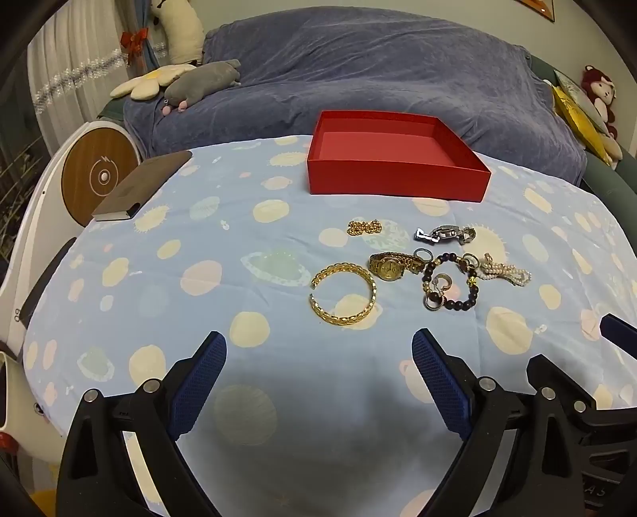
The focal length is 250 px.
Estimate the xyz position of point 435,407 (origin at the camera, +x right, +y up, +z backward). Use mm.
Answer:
(82, -100, -141)

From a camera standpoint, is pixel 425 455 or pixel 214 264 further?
pixel 214 264

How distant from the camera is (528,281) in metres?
0.198

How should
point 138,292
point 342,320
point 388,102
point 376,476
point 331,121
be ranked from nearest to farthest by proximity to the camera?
point 376,476 < point 342,320 < point 138,292 < point 331,121 < point 388,102

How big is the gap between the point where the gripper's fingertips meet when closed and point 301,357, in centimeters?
5.7

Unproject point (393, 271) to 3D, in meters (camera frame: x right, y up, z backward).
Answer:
(0.065, -0.003, -0.213)

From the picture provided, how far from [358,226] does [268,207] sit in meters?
0.113

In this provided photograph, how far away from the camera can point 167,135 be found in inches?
32.59

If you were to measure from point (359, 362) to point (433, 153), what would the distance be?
390 mm

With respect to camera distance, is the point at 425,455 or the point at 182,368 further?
the point at 425,455

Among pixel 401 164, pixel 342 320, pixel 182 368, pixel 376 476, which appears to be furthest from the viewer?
pixel 401 164

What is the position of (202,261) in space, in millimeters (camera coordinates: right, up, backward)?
(-125, 7, -243)

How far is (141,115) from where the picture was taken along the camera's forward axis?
76.5cm

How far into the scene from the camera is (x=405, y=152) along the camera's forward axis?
382mm

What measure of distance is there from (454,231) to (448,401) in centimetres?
20.7

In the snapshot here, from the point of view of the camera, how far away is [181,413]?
2.45 inches

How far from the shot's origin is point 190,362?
81mm

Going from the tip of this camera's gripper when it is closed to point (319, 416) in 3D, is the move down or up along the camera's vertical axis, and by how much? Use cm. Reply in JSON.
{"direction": "down", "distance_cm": 6.7}

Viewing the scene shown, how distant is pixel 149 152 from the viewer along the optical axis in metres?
0.873

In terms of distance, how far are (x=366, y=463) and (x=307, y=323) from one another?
0.116 m

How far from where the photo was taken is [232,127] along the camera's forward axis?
0.804 m

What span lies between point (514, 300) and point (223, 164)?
18.49 inches

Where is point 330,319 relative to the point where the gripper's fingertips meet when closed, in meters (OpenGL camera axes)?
(0.009, -0.006, -0.060)

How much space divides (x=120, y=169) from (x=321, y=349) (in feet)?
3.835

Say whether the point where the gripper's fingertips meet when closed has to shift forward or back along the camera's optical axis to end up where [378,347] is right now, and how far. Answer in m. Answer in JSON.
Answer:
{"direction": "forward", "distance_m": 0.046}

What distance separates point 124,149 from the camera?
752 mm

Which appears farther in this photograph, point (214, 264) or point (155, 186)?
point (155, 186)
